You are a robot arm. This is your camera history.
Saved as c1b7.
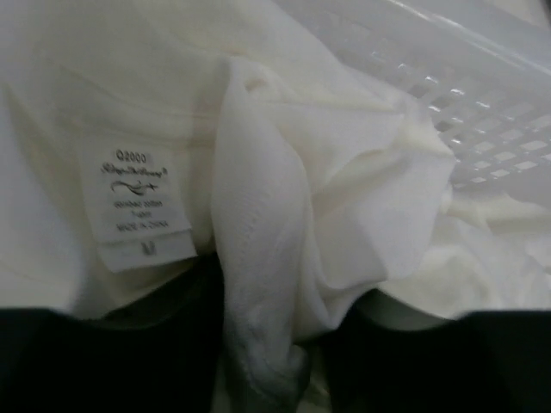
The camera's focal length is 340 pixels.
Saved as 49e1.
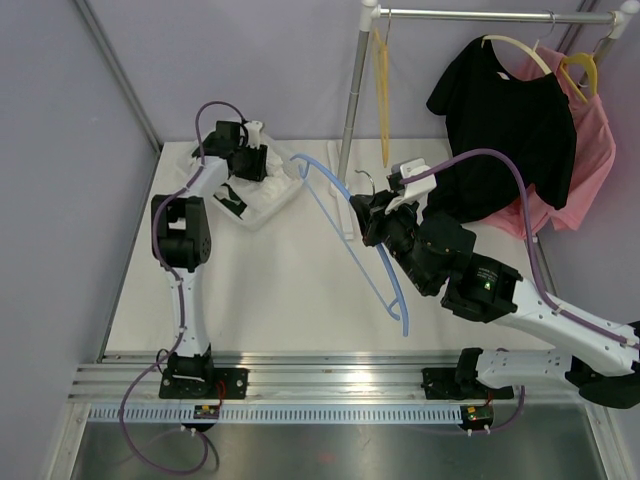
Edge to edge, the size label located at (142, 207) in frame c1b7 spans 2.4 centimetres.
